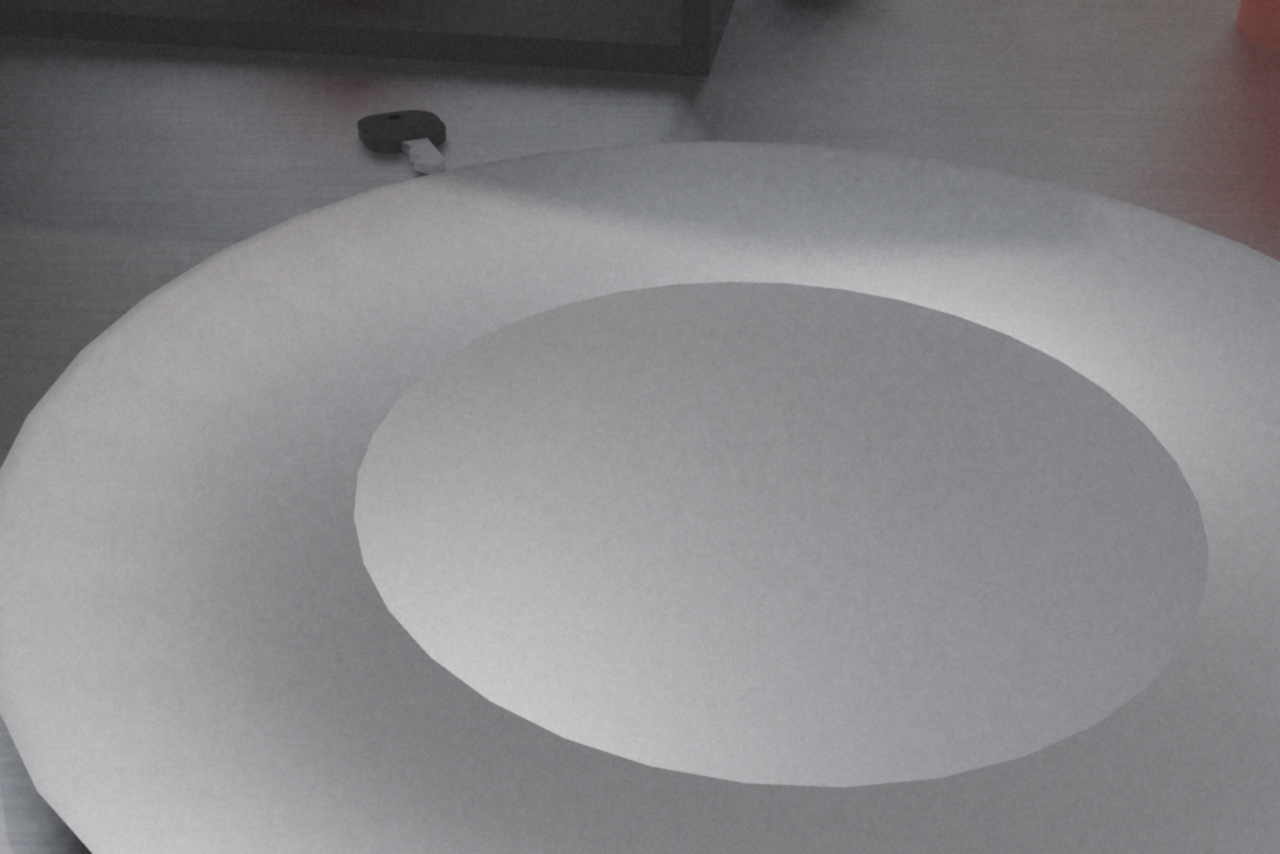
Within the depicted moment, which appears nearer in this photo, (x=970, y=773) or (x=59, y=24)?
(x=970, y=773)

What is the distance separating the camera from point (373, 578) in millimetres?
196

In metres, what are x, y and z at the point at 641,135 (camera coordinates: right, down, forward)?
(0.000, -0.083, 0.367)

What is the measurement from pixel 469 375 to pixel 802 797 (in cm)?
11.6

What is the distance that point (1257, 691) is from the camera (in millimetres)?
172

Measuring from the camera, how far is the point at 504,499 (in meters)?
0.213

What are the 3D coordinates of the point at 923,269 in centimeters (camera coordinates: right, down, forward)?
(6.2, -3.4, 28.0)

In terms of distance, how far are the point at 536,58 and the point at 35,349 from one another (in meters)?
0.208

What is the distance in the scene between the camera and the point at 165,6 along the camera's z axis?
0.440 meters

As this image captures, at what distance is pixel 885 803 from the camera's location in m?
0.159

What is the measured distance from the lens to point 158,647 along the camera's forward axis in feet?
0.557

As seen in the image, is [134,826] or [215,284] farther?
[215,284]

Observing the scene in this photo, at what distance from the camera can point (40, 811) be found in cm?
16.3

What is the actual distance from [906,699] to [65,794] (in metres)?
0.106

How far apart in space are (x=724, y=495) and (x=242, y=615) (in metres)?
0.079

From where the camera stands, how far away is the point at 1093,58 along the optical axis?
433 mm

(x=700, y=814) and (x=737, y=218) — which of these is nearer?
(x=700, y=814)
